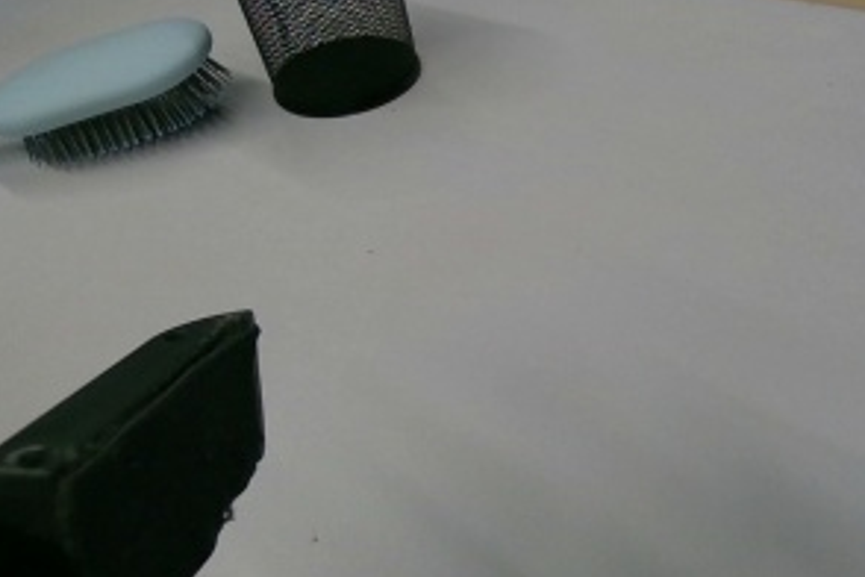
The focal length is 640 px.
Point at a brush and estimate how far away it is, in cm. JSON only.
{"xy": [122, 89], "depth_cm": 30.1}
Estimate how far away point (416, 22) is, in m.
0.407
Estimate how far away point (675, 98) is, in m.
0.311
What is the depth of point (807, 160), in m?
0.264
